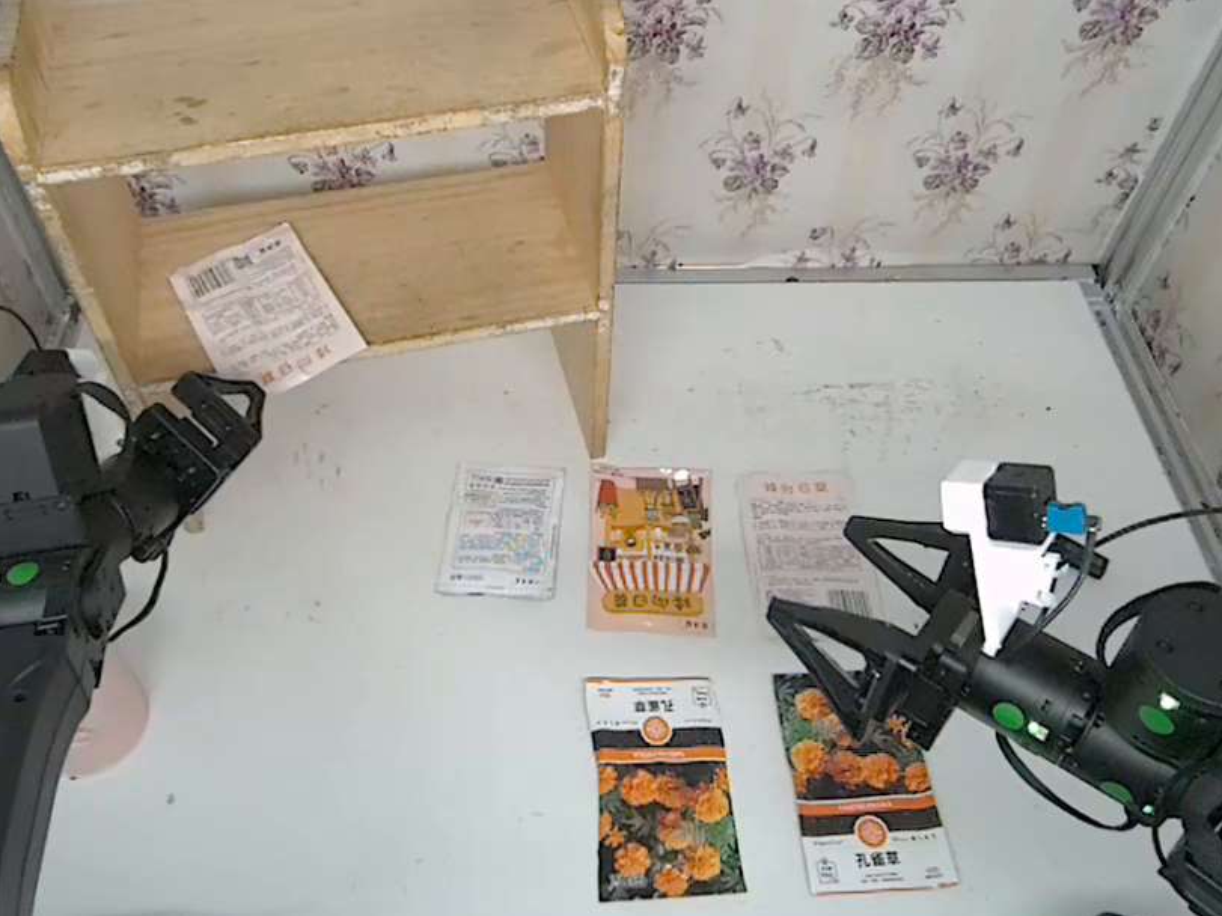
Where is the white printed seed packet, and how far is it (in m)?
(505, 522), 1.022 m
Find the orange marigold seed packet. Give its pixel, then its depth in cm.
(666, 823), 84.6 cm
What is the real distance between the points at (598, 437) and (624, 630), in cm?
18.9
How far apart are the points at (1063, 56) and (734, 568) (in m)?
0.598
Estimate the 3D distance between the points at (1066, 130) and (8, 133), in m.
0.988
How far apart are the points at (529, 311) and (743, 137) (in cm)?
38.1
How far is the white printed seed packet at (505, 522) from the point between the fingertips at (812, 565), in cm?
44.3
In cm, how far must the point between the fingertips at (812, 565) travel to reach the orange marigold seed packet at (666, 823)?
32.9
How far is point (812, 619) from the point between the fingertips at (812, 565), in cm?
6.0
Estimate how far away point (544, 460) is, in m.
1.074
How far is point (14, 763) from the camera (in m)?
0.483
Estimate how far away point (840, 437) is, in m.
1.098
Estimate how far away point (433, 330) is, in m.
0.898
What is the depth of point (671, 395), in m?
1.132
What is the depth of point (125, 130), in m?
0.719
